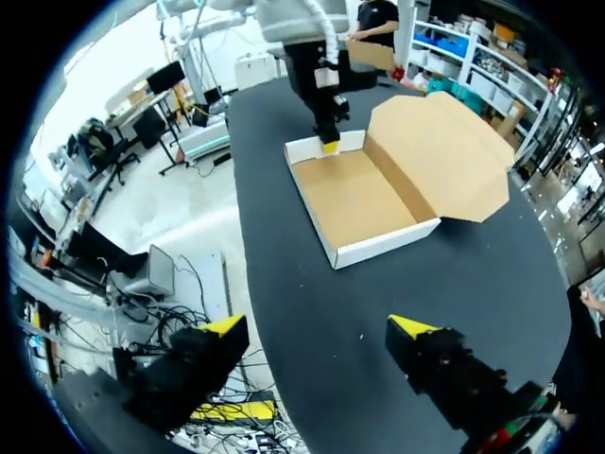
need distance pixel (x=308, y=322) to pixel (x=240, y=266)
1. 170 in
2. 369 in
3. 36 in
4. 78 in
-> 3
Where along the depth axis is pixel (x=354, y=118), counting from the camera?
1. 15 in
2. 10 in
3. 39 in
4. 25 in
-> 1
Depth estimate for pixel (x=240, y=266), please.
1. 100 in
2. 40 in
3. 63 in
-> 2
Depth of pixel (x=233, y=383) from the viewer?
1. 15 in
2. 26 in
-> 2
Say whether pixel (x=308, y=322) sits closer to the lens than pixel (x=343, y=127) does.
1. Yes
2. No
-> 1
Based on this photo, what's the distance between pixel (x=354, y=118) and pixel (x=371, y=103)?
1. 3 in
2. 1 in
3. 5 in
-> 3
